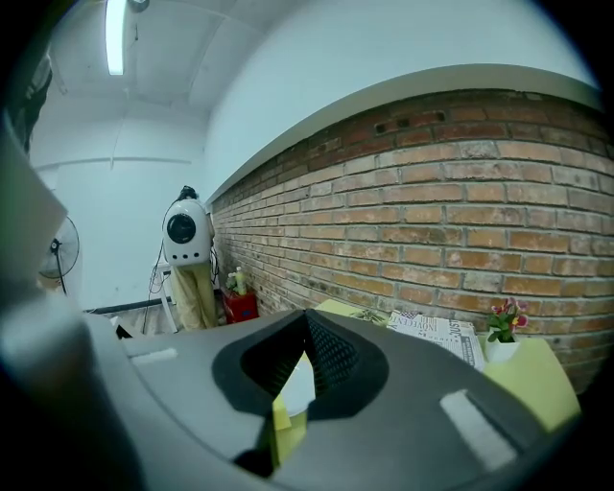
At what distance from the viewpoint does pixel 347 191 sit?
50.3cm

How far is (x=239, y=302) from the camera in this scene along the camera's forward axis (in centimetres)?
103.3

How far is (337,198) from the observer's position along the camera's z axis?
21.00 inches

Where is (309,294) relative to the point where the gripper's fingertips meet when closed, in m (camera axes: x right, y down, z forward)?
(0.018, 0.206, 0.576)

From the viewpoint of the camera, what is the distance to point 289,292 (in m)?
0.79

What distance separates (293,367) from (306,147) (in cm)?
74.9

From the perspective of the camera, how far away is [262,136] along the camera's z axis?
606 mm

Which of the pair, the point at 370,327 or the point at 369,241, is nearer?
the point at 370,327

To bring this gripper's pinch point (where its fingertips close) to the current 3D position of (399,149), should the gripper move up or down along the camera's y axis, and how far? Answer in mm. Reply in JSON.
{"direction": "up", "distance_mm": 340}

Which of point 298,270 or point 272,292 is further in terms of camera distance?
point 272,292

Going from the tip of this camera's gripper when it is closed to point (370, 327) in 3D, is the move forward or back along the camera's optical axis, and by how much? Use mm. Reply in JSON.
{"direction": "back", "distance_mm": 26}

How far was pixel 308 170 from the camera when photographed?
615 mm

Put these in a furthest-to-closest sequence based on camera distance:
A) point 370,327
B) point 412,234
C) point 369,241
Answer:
point 369,241, point 412,234, point 370,327

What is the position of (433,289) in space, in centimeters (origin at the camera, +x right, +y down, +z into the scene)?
(36.8, 13.9, 33.4)

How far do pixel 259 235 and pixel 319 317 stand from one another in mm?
938

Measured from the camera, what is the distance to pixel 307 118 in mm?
418

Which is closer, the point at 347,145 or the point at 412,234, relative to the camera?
the point at 412,234

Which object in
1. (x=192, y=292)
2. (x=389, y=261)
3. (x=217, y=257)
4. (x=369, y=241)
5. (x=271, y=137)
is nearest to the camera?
(x=389, y=261)

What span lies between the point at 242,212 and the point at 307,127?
0.89m

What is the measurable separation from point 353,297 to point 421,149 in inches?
21.67

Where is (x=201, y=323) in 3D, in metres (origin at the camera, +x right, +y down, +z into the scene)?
(-1.003, 0.783, 1.096)

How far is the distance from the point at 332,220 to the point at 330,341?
20.10 inches

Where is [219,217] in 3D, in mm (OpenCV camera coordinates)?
(-1138, -319, 1698)

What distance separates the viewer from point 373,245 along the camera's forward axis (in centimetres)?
45.6

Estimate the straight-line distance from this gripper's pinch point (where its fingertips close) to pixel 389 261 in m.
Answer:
0.42

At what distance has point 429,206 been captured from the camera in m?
0.33

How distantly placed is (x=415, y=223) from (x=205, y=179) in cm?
223.4
